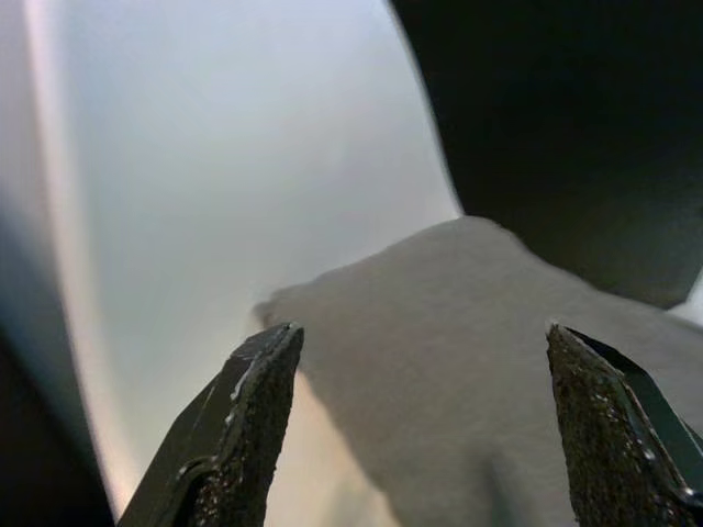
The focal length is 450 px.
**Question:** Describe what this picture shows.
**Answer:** A blurry close-up shows two dark gripper fingers in front of a grey, soft-looking item, with a smooth pale surface to the left and a dark area at the upper right.

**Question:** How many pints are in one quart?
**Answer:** Two pints

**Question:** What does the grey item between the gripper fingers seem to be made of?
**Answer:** It seems to be made of fabric.

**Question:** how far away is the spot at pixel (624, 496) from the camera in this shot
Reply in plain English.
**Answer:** Roughly 7.5 centimetres from the viewpoint.

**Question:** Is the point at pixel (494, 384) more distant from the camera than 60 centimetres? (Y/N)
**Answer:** N

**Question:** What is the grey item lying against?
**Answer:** A smooth, pale surface

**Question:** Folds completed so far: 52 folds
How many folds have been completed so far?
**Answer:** 52 folds

